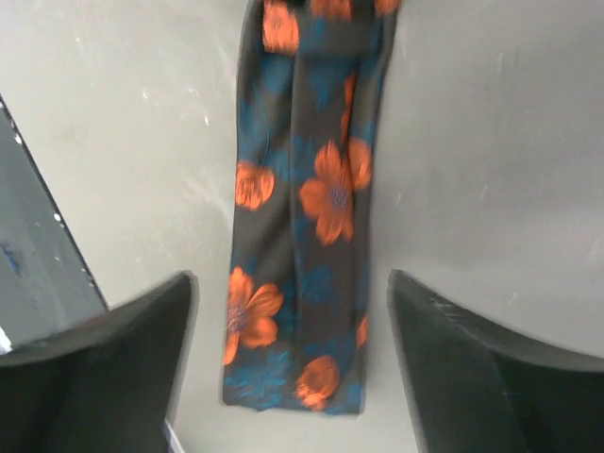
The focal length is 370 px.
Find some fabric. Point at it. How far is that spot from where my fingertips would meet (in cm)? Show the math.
Where the fingertips would meet: pixel (292, 279), depth ≈ 14.9 cm
Fabric: pixel (313, 58), depth ≈ 15.2 cm
Forward = object depth - fingertip depth = 15.2 - 14.9 = 0.3 cm
Right of the fingertips ≈ 0.9 cm
Down from the fingertips ≈ -9.0 cm
Straight-line distance = √(forward² + right² + down²) = √(0.3² + 0.9² + (-9.0)²) = 9.0 cm
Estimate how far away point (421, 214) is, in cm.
18.0
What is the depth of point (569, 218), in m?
0.163
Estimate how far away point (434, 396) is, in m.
0.104
